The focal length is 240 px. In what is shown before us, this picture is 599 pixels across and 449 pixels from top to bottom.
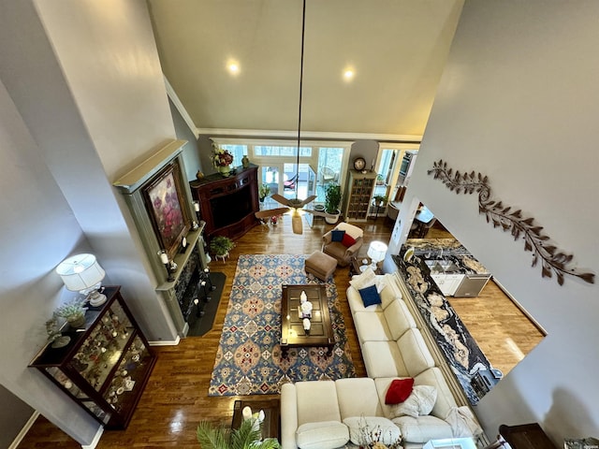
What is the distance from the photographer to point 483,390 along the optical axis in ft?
9.89

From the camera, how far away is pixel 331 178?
25.3 ft

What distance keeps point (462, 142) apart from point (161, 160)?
13.2 ft

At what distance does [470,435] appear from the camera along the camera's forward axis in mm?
2668

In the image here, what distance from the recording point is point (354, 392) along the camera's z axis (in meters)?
3.24

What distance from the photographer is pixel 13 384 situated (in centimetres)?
214

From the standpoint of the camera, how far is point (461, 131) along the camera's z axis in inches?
127

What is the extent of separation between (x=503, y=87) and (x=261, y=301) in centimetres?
490

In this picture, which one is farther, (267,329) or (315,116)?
(315,116)

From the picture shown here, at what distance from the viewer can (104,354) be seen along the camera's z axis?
2928 millimetres

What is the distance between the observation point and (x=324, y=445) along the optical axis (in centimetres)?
255

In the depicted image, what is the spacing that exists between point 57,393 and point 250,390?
2.22m

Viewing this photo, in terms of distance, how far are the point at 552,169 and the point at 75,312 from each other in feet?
15.8

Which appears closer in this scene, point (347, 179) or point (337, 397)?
point (337, 397)

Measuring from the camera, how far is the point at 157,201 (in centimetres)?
324

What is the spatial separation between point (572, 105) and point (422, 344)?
319 centimetres

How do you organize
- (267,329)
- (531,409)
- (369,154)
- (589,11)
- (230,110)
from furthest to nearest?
(369,154)
(230,110)
(267,329)
(531,409)
(589,11)

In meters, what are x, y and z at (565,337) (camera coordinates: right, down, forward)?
(2.28, 0.96, 2.06)

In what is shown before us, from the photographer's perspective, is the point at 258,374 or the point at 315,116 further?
the point at 315,116

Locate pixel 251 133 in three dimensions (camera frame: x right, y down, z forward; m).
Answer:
(-1.30, -2.47, 6.52)

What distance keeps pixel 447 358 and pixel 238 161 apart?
6.61 m

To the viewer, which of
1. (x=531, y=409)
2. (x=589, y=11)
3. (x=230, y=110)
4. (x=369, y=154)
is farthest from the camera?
(x=369, y=154)

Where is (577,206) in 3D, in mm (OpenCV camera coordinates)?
(2271, -149, 1966)
